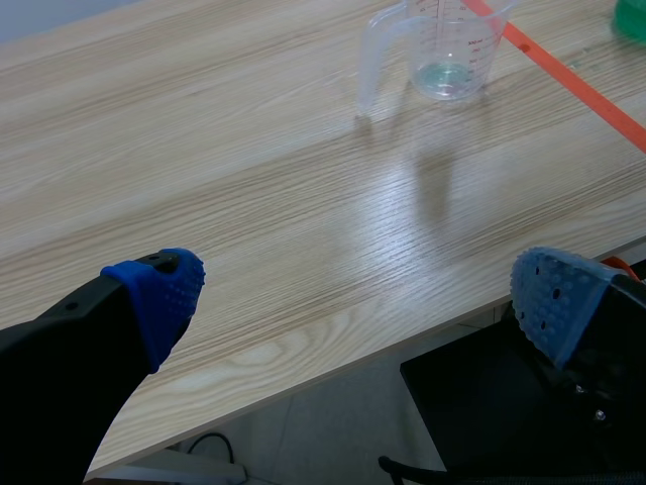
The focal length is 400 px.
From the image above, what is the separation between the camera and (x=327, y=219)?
32.7 cm

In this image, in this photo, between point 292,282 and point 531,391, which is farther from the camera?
point 531,391

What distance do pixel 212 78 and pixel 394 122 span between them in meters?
0.221

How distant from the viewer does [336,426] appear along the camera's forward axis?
2.925 feet

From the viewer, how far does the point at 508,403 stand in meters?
0.447

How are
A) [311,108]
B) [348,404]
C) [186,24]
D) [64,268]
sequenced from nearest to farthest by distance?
1. [64,268]
2. [311,108]
3. [186,24]
4. [348,404]

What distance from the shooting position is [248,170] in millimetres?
367

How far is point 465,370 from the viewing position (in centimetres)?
47.3

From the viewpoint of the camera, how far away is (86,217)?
36.2 cm

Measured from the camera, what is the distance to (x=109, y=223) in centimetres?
35.5

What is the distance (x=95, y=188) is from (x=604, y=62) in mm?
507

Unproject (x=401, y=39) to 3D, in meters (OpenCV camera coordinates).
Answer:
(0.083, -0.233, 0.437)

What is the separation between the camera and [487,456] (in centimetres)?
42.6

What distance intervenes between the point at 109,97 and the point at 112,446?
380mm

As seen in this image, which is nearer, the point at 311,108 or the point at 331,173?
the point at 331,173

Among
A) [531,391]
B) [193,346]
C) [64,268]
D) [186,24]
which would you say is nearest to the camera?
[193,346]

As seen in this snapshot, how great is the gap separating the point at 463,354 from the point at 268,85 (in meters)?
0.386

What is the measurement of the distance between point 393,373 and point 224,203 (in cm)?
71.5

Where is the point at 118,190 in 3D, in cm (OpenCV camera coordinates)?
(-19.8, -5.7, 37.5)

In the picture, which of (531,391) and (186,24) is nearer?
(531,391)

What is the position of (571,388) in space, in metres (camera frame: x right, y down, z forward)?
(0.274, 0.155, 0.439)

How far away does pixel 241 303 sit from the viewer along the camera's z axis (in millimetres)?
298

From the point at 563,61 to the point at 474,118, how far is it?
12.1cm
